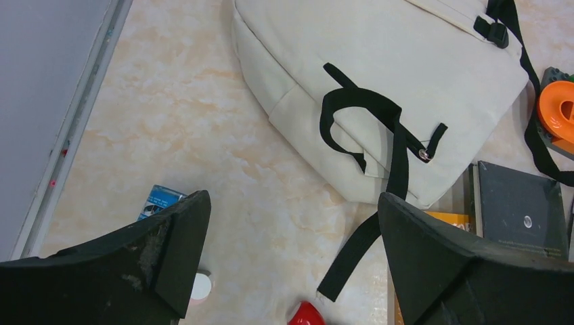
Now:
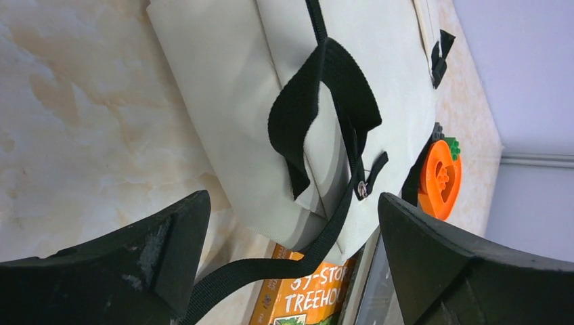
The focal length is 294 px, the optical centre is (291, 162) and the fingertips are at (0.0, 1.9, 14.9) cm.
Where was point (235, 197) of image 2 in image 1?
[339, 188]
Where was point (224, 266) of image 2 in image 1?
[353, 233]
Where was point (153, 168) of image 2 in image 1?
[297, 189]
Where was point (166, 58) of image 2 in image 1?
[283, 135]
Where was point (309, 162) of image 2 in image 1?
[367, 151]
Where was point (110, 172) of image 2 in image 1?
[279, 195]
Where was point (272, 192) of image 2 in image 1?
[352, 175]
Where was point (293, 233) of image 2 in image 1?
[374, 193]
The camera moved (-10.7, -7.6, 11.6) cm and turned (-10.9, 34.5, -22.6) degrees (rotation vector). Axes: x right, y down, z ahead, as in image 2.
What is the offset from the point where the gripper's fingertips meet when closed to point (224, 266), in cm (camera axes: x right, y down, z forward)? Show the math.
In image 1: (353, 233)
Lens distortion: small
With the camera's turn undone = (353, 233) rotated by (10.9, -34.5, 22.6) degrees = (150, 161)
Disparity in y = 161 - 266 = -105 px
Pixels from centre = 161 - 162 = -1 px
Depth = (focal length * move down - pixels from centre * move ahead) / disparity = (294 * (-7.6) - (-1) * 11.6) / (-105) = (-2234.4 - (-11.6)) / (-105) = -2222.8 / (-105) = 21.2 cm
Right of the camera = (x - centre x) * depth / focal length = (224 - 291) * 21.2 / 294 = -4.8 cm
Down from the camera = (y - centre y) * depth / focal length = (266 - 162) * 21.2 / 294 = 7.5 cm
Offset = (right, down, depth) - fingertips = (-4.8, 7.5, 21.2) - (0.0, 1.9, 14.9) = (-4.8, 5.6, 6.3) cm
Between the fingers? no
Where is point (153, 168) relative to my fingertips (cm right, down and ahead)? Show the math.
In image 1: (297, 189)
Lens distortion: small
With the camera's turn undone = (297, 189) rotated by (10.9, -34.5, 22.6) degrees = (101, 92)
Disparity in y = 92 - 168 = -76 px
Pixels from centre = 92 - 162 = -70 px
Depth = (focal length * move down - pixels from centre * move ahead) / disparity = (294 * (-7.6) - (-70) * 11.6) / (-76) = (-2234.4 - (-812)) / (-76) = -1422.4 / (-76) = 18.7 cm
Right of the camera = (x - centre x) * depth / focal length = (153 - 291) * 18.7 / 294 = -8.8 cm
Down from the camera = (y - centre y) * depth / focal length = (168 - 162) * 18.7 / 294 = 0.4 cm
Offset = (right, down, depth) - fingertips = (-8.8, 0.4, 18.7) - (0.0, 1.9, 14.9) = (-8.8, -1.5, 3.8) cm
Between the fingers? no
